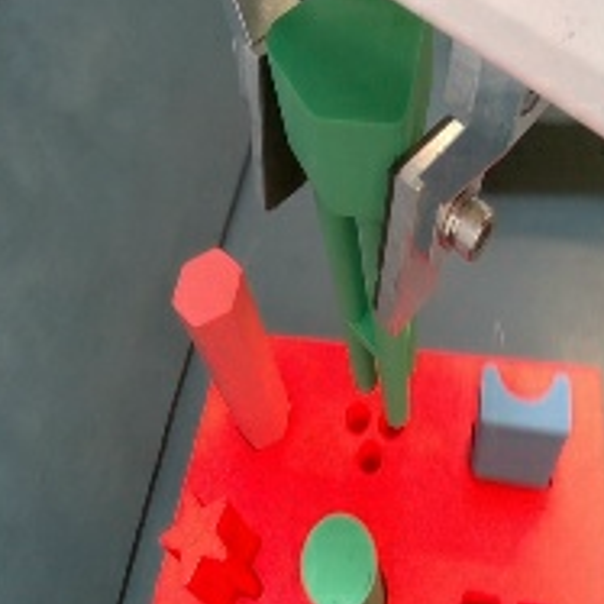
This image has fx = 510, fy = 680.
[request] Compute the depth of the surface at <537, 382> in camera coordinates.
[reply] 283 mm.
[request] If you measured straight from the surface at <537, 382> to the surface at <444, 450> with a ruler, what would you get?
[reply] 62 mm.
[request] Let me check the distance from the surface at <237, 192> to the surface at <327, 353>.
[reply] 201 mm.
[request] How far is the surface at <298, 424> located from the surface at <311, 427>?
[reply] 8 mm.
[request] how far past the surface at <444, 450> is the surface at <327, 353>, depth-wise
[reply] 44 mm.
